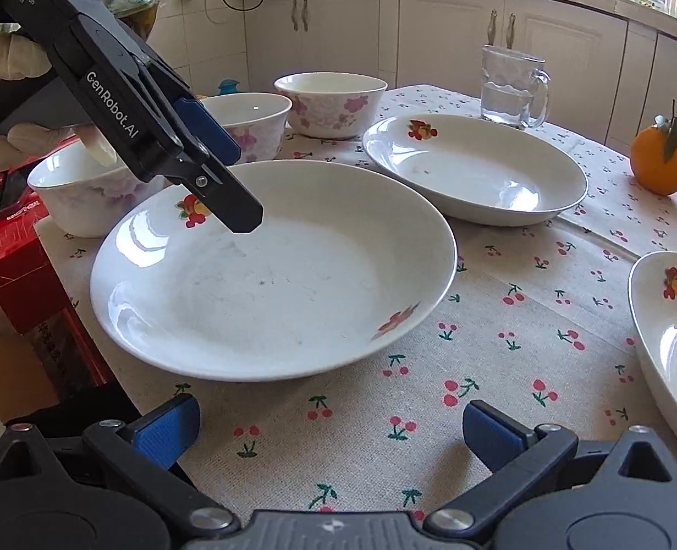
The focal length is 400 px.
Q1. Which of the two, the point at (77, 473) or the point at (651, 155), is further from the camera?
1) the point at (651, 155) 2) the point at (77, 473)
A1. 1) the point at (651, 155)

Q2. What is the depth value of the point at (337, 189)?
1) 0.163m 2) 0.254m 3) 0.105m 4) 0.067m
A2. 2) 0.254m

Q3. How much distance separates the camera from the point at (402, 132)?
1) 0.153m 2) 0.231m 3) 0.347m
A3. 3) 0.347m

